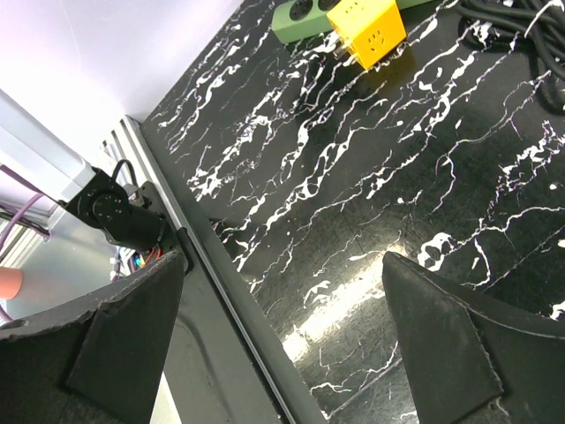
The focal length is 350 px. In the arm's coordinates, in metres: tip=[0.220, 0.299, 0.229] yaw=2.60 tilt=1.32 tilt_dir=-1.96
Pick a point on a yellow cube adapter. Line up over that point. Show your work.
Yellow cube adapter: at (369, 28)
Where the gripper would land: (402, 315)
Error right in the image ≈ 0.022 m (as if seen from straight overhead; perspective puts the point's pixel left of the landing spot)
Error up in the image ≈ 0.292 m
Image right, in the arm's axes = (cos(yaw), sin(yaw)) = (cos(2.60), sin(2.60)) = (-0.857, 0.516)
Image up, in the arm's axes = (-sin(yaw), cos(yaw)) = (-0.516, -0.857)
Move = error right · image right + error up · image up = 0.022 · (-0.857, 0.516) + 0.292 · (-0.516, -0.857) = (-0.170, -0.239) m
Goal = tip + move = (0.220, 0.299) + (-0.170, -0.239) = (0.050, 0.060) m
Length of the move = √((-0.170)² + (-0.239)²) = 0.293 m
Lined up already (within 0.02 m)? 0.293 ≥ 0.02, so no
